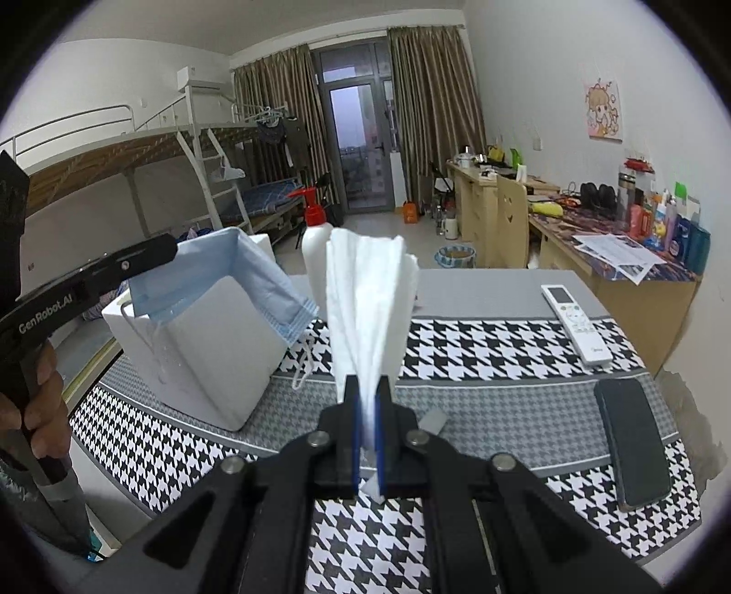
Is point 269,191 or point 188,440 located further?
point 269,191

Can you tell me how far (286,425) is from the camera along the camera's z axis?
0.27m

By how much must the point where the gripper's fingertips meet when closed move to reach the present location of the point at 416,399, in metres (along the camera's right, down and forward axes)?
(0.051, 0.054, 0.148)

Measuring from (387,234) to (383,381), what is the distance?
9.664 ft

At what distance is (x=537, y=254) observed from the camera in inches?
34.74

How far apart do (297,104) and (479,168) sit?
2.52 metres

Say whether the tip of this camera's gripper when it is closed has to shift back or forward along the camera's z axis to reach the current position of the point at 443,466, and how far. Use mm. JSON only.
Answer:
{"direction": "back", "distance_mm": 66}

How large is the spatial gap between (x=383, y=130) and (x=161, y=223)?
2878mm

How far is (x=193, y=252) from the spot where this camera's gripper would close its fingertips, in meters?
0.14

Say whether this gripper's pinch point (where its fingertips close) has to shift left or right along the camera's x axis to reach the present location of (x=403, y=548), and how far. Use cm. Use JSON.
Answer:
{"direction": "right", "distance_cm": 2.7}

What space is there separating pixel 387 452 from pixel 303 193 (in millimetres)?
335

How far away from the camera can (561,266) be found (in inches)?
25.47

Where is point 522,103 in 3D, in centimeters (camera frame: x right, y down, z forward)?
(124.0, -164.9, 149.0)

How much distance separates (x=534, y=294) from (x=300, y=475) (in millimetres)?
454

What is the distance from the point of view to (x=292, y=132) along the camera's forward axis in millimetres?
2799

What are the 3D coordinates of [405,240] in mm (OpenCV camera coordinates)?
(394, -706, 2699)

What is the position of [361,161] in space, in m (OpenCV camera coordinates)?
(-0.066, -2.022, 3.416)

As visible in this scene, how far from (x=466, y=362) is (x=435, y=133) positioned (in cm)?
351.4

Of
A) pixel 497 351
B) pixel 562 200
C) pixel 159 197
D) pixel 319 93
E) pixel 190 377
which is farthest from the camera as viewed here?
pixel 319 93

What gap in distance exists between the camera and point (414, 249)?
8.132 feet

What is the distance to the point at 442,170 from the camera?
3126 millimetres

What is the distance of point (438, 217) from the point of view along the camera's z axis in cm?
280.9

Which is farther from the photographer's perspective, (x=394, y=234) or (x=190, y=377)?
(x=394, y=234)

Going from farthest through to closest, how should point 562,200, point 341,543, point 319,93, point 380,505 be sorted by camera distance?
point 319,93
point 562,200
point 380,505
point 341,543

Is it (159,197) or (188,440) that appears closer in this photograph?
(188,440)

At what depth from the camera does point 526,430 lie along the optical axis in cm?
21.9

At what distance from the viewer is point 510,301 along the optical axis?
0.40m
